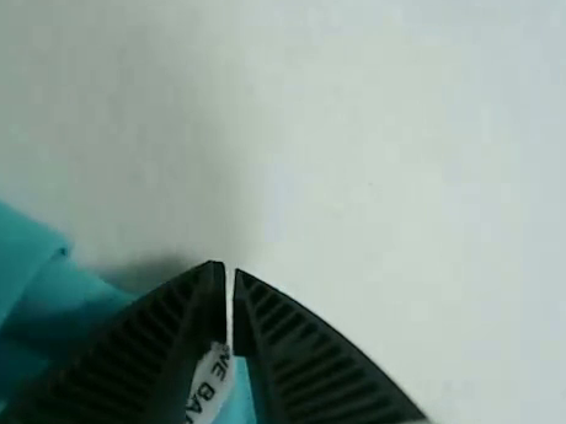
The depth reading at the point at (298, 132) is 0.137 m.
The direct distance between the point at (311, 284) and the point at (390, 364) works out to 0.033 m.
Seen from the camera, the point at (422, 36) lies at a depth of 0.146 m.
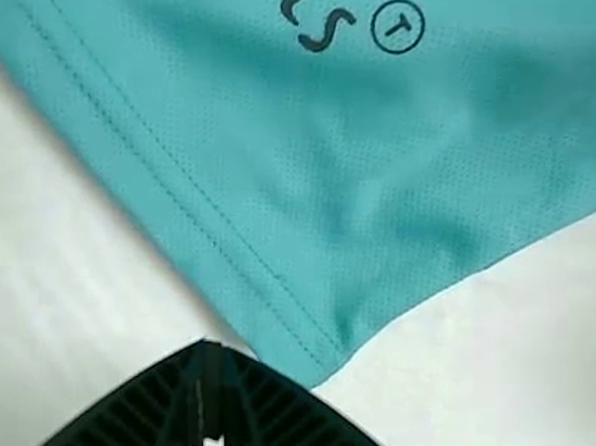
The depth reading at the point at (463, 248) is 0.191 m.
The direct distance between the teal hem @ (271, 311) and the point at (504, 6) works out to 0.099 m.
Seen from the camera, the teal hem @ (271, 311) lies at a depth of 0.195 m.
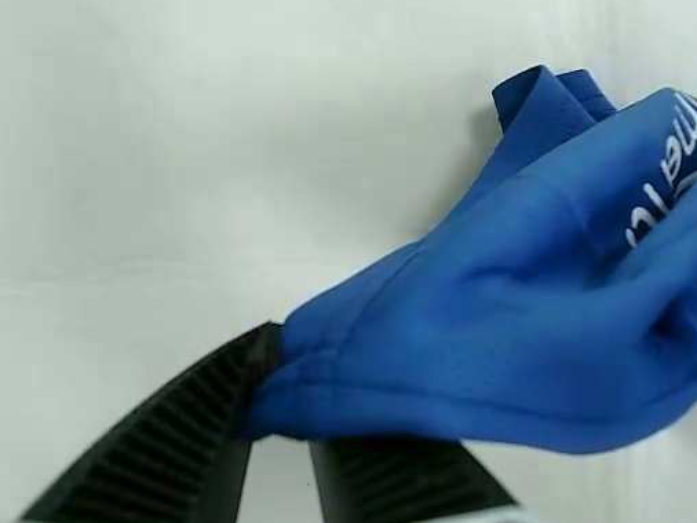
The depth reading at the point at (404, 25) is 0.264 m.
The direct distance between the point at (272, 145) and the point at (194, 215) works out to 0.052 m.
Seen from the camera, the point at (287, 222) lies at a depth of 0.285 m.
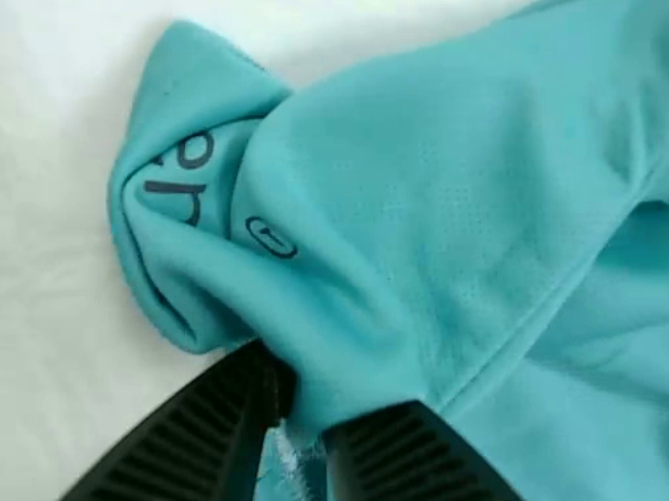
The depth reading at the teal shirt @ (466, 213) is 0.126 m.
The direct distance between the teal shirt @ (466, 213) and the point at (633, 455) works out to 0.084 m.
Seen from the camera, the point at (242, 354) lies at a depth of 0.123 m.
